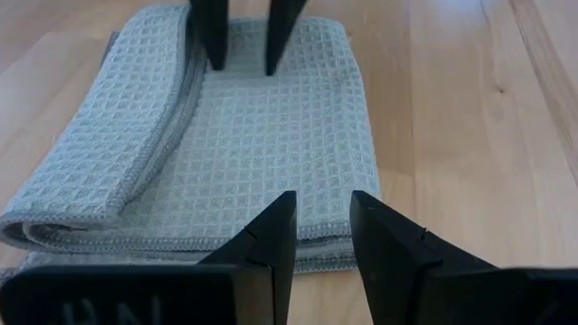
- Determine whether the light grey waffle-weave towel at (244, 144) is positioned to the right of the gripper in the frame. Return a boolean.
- false
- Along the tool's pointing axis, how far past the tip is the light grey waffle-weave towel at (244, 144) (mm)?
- 74mm
